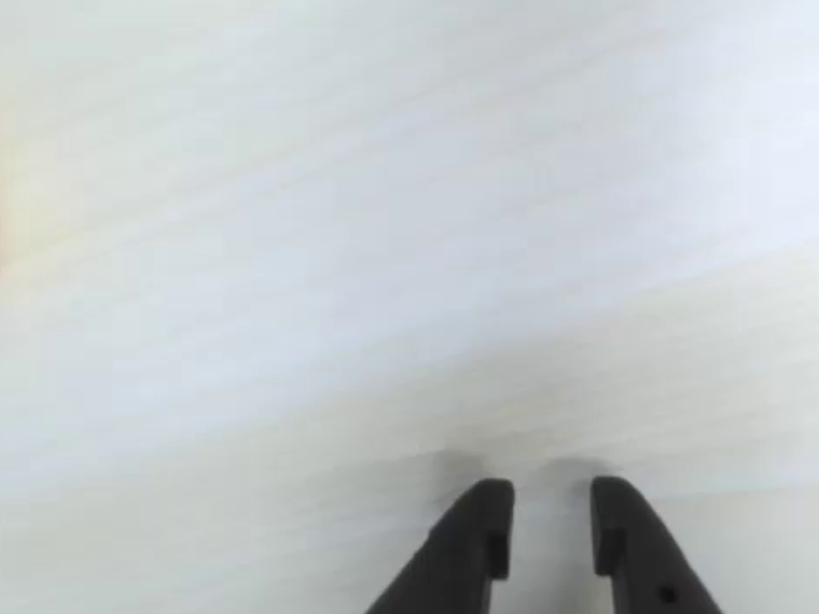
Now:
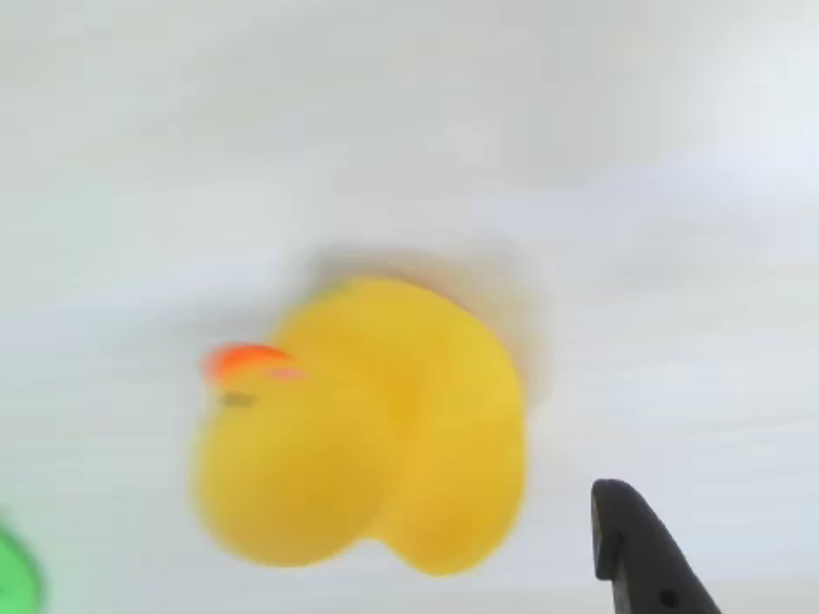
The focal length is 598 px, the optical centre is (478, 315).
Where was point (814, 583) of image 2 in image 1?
[447, 393]
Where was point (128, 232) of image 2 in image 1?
out of view
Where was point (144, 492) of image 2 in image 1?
out of view
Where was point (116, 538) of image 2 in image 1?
out of view
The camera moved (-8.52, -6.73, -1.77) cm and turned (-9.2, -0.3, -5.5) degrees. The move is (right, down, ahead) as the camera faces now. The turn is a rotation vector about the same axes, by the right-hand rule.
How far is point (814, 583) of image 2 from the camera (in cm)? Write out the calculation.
In image 1: (447, 393)
Lens distortion: small
With the camera's turn undone = (447, 393) rotated by (9.2, 0.3, 5.5) degrees = (448, 294)
Shift in x = 448 - 814 = -366 px
Pixels from centre = 448 - 478 = -30 px
Depth = (focal length * move right - pixels from centre * move ahead) / shift = (598 * (-8.52) - (-30) * (-1.77)) / (-366) = (-5094.96 - 53.1) / (-366) = -5148.06 / (-366) = 14.1 cm
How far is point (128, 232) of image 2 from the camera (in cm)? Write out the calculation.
In image 1: out of view, so can't triangulate
Estimated depth ≈ 16.2 cm
